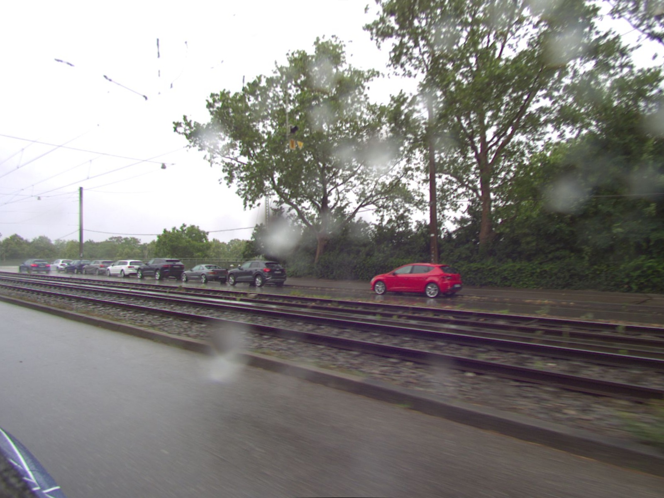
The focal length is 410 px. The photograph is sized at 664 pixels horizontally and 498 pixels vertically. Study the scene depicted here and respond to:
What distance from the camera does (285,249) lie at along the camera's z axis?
106 ft

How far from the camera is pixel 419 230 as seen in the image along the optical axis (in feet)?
92.5

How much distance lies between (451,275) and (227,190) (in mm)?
18783

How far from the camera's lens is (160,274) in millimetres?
31599

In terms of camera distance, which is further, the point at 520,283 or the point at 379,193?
the point at 379,193

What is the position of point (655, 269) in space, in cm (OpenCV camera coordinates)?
(1346, 82, 1678)

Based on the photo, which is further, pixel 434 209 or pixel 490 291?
pixel 434 209

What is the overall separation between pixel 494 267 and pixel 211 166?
812 inches

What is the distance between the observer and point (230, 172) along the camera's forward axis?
97.5 ft

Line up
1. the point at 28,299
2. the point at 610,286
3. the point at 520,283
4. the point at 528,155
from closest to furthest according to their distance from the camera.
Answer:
the point at 28,299
the point at 610,286
the point at 520,283
the point at 528,155

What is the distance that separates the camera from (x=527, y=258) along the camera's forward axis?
69.1ft

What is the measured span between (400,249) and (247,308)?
17.2 meters

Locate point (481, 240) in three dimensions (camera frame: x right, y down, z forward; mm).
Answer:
(8217, -441, 22417)

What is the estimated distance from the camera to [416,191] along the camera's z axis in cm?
3401

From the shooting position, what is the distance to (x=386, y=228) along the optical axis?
2764cm

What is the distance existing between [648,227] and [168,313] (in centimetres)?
1872

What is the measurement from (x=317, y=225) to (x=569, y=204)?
21.3m

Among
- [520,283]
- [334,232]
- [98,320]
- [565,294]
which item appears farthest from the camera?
[334,232]

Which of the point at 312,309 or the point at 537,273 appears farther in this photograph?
the point at 537,273

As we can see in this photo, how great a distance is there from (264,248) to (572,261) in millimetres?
24781

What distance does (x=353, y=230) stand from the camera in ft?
102

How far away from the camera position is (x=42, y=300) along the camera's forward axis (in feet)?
46.7

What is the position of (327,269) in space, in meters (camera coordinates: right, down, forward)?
(-0.28, 1.43, 29.28)
